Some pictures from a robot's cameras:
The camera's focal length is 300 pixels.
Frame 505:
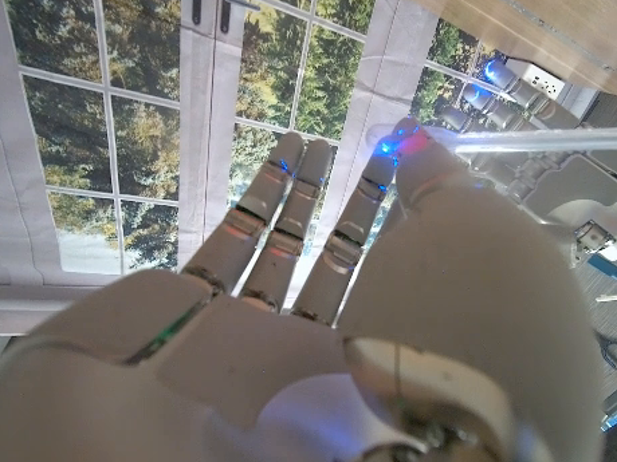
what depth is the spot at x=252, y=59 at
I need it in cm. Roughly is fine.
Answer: ~58 cm
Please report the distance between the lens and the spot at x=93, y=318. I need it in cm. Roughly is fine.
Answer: ~6 cm
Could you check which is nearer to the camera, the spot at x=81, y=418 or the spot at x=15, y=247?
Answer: The spot at x=81, y=418
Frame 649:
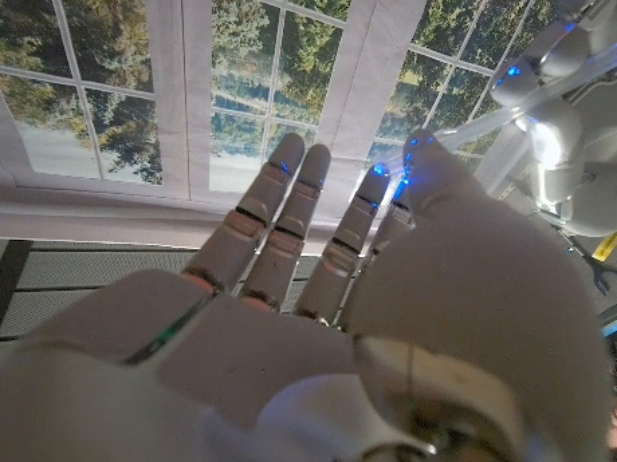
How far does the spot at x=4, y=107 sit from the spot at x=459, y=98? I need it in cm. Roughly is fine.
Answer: ~92 cm
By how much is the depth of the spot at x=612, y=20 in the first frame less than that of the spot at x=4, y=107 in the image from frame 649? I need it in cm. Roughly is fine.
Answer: 28 cm
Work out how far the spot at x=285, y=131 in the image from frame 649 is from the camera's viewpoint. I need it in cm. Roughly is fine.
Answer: ~70 cm
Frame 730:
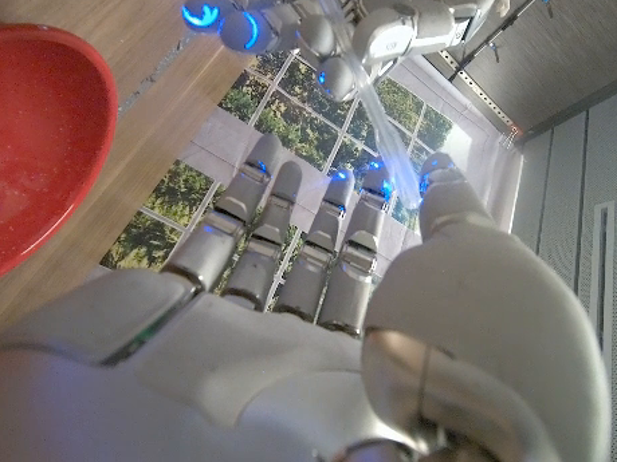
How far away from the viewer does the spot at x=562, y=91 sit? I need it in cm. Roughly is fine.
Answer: ~179 cm
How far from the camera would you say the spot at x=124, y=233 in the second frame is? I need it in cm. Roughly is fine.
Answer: ~80 cm
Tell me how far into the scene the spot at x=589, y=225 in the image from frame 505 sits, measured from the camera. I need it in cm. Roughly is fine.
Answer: ~25 cm
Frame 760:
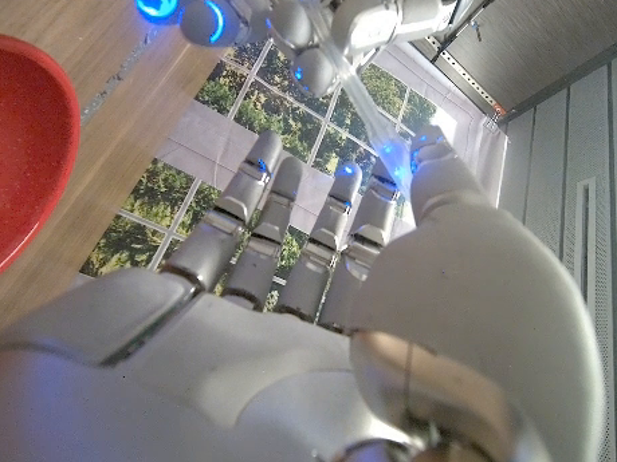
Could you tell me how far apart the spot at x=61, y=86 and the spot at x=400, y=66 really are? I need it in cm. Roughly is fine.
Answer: ~91 cm
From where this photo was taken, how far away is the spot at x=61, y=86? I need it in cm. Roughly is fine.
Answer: ~20 cm
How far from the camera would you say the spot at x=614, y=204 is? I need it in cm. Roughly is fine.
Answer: ~120 cm
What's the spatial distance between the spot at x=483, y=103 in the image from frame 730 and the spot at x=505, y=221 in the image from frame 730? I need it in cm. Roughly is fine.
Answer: ~155 cm
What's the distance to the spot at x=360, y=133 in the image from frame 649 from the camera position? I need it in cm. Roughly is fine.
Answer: ~73 cm
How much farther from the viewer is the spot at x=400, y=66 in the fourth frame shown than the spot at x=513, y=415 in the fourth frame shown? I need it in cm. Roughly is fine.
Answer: ~87 cm
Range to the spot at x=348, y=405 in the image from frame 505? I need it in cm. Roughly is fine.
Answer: ~6 cm
